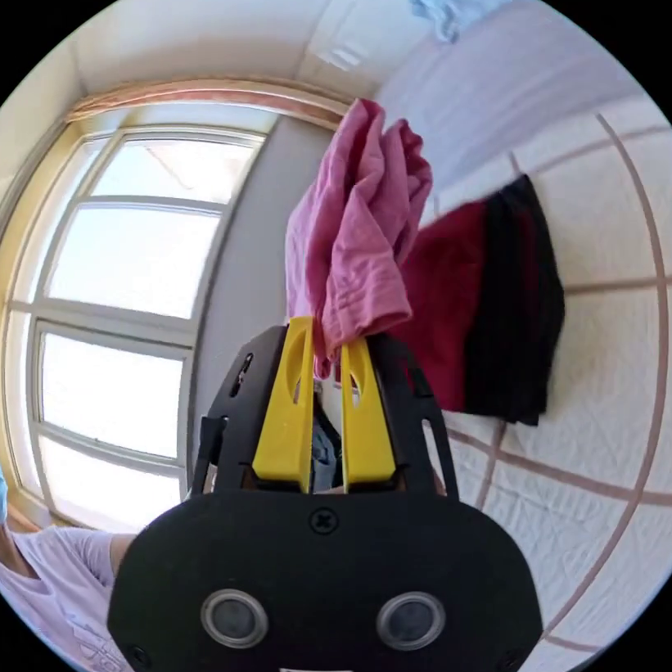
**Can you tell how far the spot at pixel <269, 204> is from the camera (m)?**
1.032 m

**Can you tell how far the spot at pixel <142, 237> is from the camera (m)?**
0.935 m

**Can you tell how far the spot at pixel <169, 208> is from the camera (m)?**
0.983 m

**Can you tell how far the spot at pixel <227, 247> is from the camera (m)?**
0.956 m

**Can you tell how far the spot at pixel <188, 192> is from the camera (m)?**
1.032 m

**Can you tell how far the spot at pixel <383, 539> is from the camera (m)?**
0.038 m

